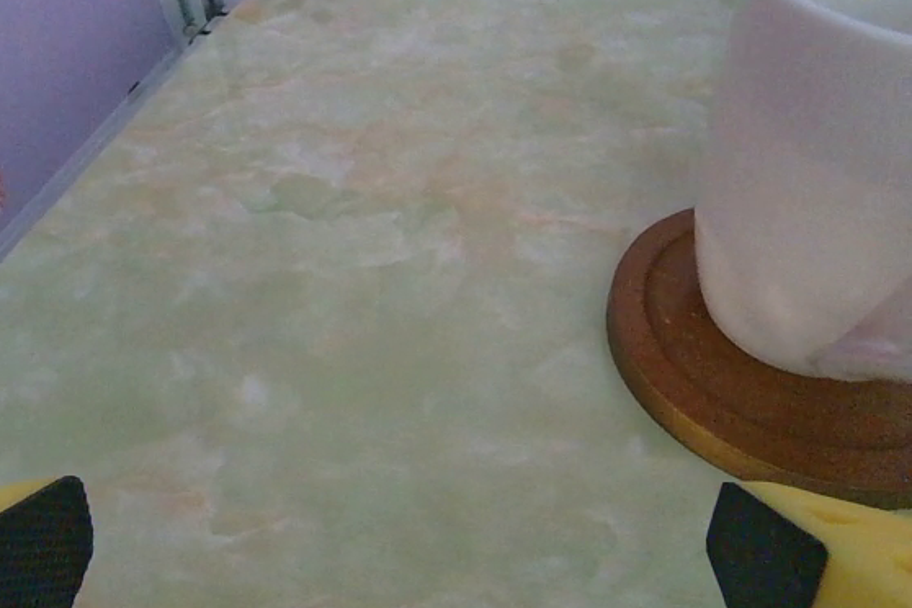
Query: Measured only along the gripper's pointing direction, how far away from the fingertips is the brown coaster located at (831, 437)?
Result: 5.5 centimeters
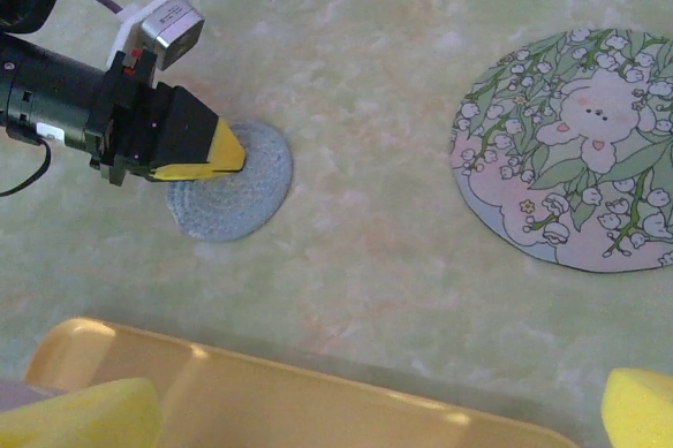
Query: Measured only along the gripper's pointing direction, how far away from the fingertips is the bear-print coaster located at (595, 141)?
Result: 21.0 centimeters
